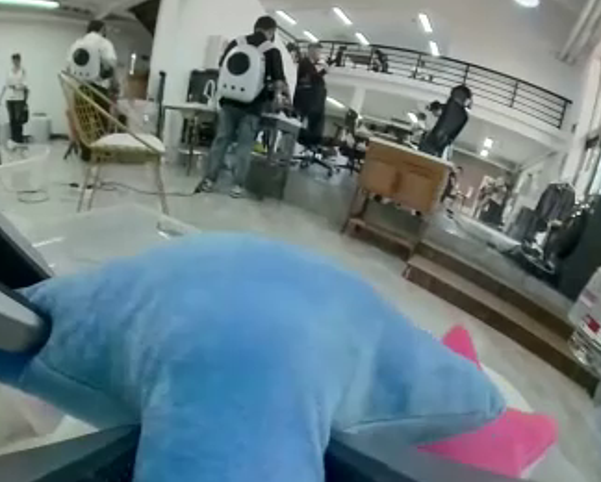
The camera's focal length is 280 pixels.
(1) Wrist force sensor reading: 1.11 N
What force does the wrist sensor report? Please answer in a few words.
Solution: 1.11 N.
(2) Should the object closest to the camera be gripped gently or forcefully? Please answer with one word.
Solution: Gently.
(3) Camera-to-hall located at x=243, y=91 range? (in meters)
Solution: I'd estimate 2.18 m.
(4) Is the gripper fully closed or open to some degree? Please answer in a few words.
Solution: Open to some degree.
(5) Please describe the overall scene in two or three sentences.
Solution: The view shows a large, bright indoor workspace with a pale floor, several people, and an upper level bordered by a dark railing. A soft blue plush object fills the foreground, with a bright pink object partly visible beside it. Farther back are a chair, a wooden cabinet near some steps, and people wearing white backpacks.
